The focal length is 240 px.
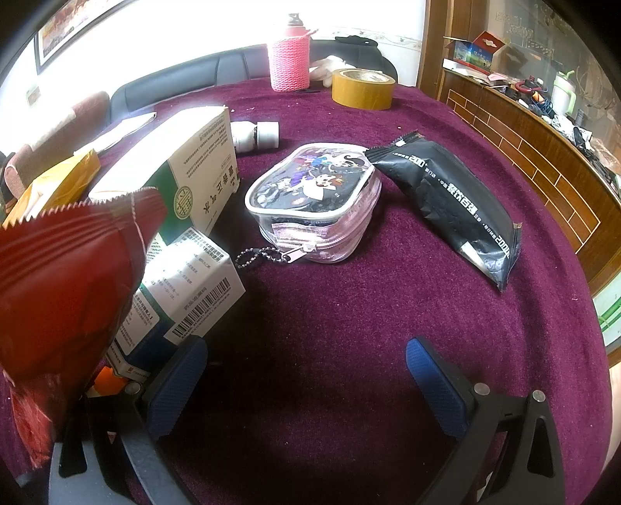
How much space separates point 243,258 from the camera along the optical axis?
14.8 centimetres

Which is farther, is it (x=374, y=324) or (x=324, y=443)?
(x=374, y=324)

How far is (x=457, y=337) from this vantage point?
0.11 m

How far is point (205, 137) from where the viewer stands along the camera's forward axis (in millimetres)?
123

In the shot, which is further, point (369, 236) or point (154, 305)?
point (369, 236)

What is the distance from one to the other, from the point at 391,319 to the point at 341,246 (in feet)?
0.16

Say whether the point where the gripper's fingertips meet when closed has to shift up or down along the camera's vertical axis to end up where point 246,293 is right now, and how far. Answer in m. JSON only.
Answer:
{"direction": "up", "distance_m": 0.022}

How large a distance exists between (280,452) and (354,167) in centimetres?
17.1

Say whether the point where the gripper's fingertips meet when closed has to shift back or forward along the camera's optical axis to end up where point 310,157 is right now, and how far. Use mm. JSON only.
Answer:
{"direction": "forward", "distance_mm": 32}

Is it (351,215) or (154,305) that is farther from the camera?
(351,215)

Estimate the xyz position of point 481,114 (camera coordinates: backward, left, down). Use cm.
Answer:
(-63.8, -73.4, -64.5)

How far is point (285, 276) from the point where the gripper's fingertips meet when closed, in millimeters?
36

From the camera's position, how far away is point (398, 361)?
110 mm

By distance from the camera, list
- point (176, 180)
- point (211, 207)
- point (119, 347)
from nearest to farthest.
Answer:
point (119, 347) → point (176, 180) → point (211, 207)

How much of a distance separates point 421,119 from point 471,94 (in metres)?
0.85

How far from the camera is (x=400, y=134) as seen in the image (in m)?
0.26

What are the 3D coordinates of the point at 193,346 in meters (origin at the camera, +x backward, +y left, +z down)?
(-0.093, 0.050, 0.034)

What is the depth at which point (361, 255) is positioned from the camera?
14.9cm

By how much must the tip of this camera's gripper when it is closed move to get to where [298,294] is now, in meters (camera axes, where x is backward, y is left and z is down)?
(-0.005, 0.006, -0.022)

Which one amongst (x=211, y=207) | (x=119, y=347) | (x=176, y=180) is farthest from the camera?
(x=211, y=207)

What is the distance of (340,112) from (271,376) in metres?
0.35

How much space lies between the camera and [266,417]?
0.10 m

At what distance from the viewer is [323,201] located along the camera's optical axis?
12.9 cm

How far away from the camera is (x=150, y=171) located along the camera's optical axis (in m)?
0.09

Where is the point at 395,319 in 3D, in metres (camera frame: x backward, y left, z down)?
(-0.124, -0.049, 0.029)

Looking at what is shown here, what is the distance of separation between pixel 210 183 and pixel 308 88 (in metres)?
0.40

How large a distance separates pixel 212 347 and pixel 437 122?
423 mm
